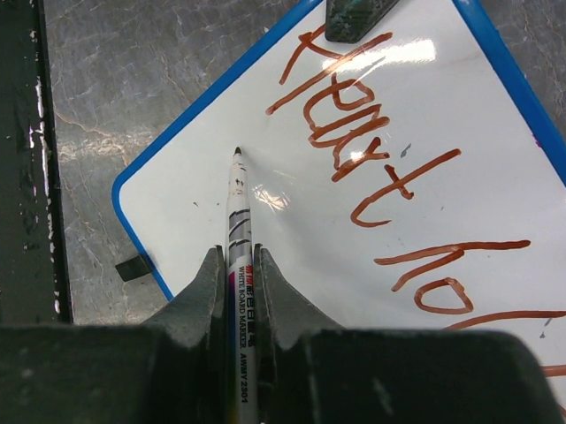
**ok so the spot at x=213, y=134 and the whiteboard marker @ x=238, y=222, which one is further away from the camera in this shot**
The spot at x=213, y=134.

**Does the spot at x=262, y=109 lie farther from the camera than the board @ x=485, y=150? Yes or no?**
Yes.

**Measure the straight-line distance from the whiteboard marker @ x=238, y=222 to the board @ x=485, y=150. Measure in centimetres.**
9.1 cm.

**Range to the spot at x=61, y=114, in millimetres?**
259 mm.

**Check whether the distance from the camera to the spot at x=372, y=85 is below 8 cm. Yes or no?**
No.

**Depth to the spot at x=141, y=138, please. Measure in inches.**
10.5 in.

